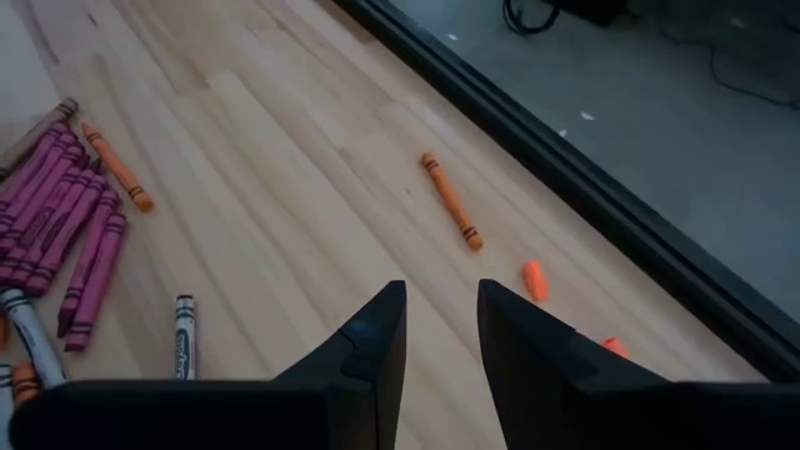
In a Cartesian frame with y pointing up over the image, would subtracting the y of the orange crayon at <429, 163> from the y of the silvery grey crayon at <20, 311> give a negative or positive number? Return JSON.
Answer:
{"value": "negative"}
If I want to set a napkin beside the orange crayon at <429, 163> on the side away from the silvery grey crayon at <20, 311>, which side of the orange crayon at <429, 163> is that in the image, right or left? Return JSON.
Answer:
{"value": "right"}
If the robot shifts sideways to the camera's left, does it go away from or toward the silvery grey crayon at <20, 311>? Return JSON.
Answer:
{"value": "toward"}
